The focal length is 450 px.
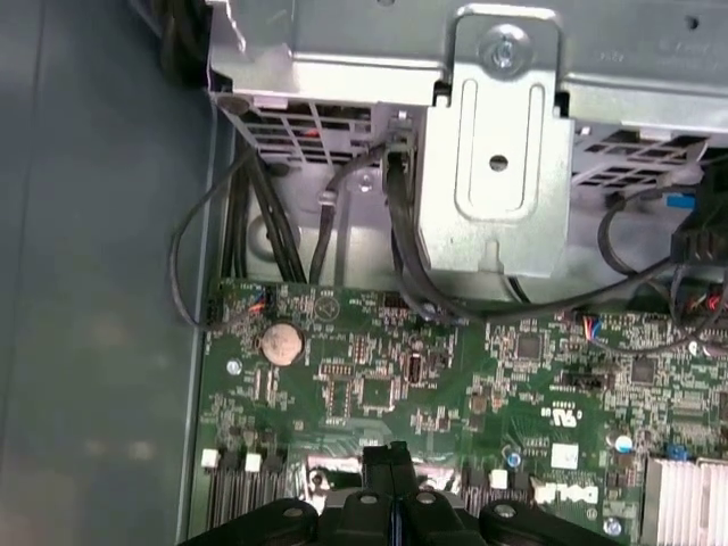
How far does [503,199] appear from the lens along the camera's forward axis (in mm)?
144

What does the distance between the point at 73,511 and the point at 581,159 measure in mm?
225

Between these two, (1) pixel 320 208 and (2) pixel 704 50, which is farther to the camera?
(1) pixel 320 208

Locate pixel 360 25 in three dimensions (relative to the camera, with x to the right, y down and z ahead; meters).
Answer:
(-0.001, -0.082, 0.146)

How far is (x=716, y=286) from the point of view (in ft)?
0.72

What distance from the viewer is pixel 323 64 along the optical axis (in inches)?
5.80

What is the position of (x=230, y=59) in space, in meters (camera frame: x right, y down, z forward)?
(-0.043, -0.072, 0.148)

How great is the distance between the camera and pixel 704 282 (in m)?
0.23

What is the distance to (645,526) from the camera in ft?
0.72

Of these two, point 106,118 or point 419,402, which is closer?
point 106,118

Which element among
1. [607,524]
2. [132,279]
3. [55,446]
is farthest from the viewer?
[607,524]

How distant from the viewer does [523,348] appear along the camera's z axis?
0.23 m

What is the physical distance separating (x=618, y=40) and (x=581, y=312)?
11.6 centimetres

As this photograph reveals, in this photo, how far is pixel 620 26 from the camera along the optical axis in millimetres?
145

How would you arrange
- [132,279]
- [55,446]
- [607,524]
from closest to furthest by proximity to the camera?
[55,446]
[132,279]
[607,524]

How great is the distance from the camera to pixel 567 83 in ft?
0.48

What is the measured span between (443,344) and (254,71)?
14.8 cm

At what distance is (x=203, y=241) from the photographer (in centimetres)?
21.9

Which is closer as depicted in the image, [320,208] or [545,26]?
[545,26]

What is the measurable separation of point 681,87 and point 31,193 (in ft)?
0.63

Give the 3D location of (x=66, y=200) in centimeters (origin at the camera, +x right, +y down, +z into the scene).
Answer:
(-8.0, -2.1, 12.1)

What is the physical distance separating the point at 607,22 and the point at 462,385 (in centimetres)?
16.1

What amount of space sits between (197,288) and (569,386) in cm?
19.0
